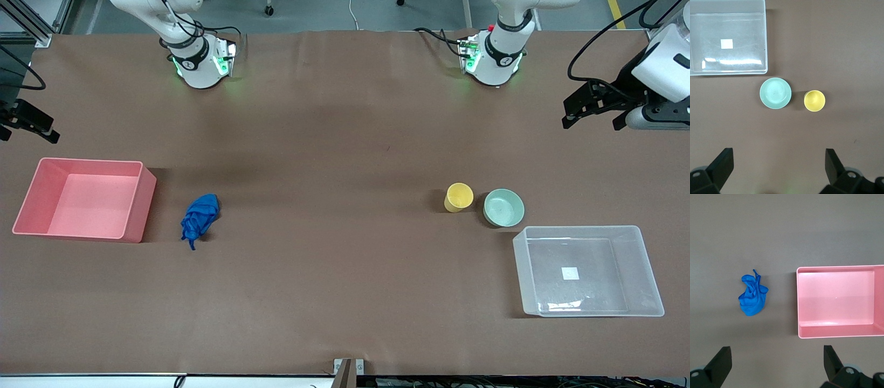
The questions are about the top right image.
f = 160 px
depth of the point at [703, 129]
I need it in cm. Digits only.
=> 65.4
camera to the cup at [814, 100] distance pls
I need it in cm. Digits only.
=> 62.0
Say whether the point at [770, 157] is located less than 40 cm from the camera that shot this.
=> No
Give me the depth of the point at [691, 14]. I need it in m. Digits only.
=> 0.589
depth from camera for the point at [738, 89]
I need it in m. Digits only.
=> 0.632
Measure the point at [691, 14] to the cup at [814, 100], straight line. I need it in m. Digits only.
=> 0.566
